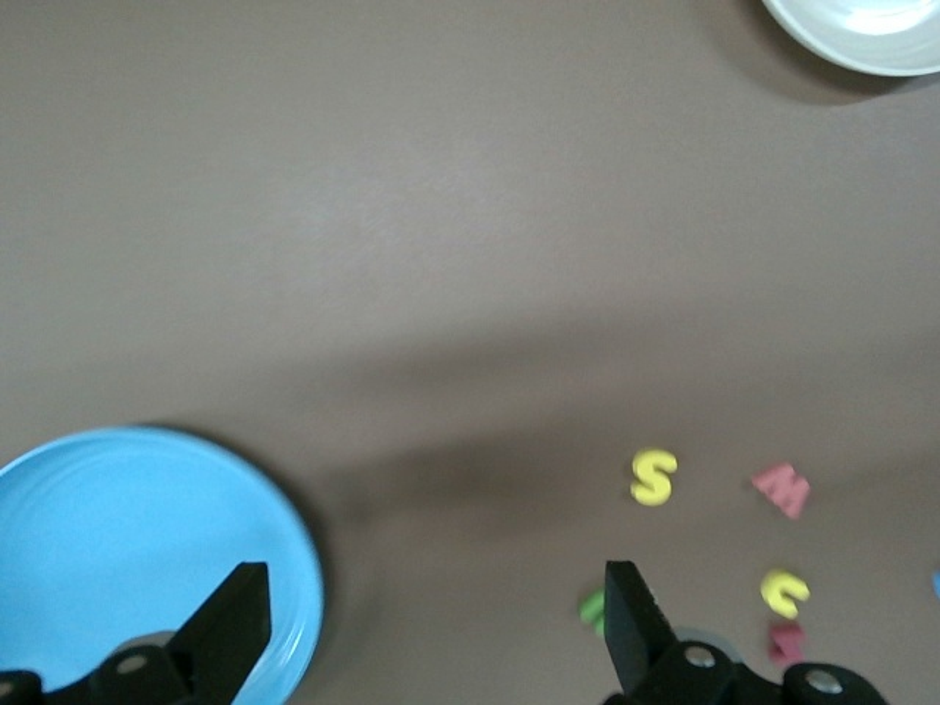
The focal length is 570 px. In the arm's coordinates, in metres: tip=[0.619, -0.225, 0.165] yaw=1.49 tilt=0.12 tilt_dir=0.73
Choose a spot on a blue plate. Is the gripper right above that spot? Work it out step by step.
Blue plate: at (125, 522)
Spot straight below the gripper: (432, 417)
Gap right in the image: about -0.174 m
Gap up in the image: about -0.052 m
Image right, in the arm's axes = (cos(yaw), sin(yaw)) = (cos(1.49), sin(1.49)) = (0.081, 0.997)
Image up, in the arm's axes = (-sin(yaw), cos(yaw)) = (-0.997, 0.081)
Move = gap right * image right + gap up * image up = -0.174 * (0.081, 0.997) + (-0.052) * (-0.997, 0.081) = (0.038, -0.178) m
Goal = tip + move = (0.619, -0.225) + (0.038, -0.178) = (0.657, -0.403) m
Distance to move = sqrt(0.038^2 + (-0.178)^2) = 0.182 m
Lined up (within 0.02 m)? 0.182 >= 0.02, so no
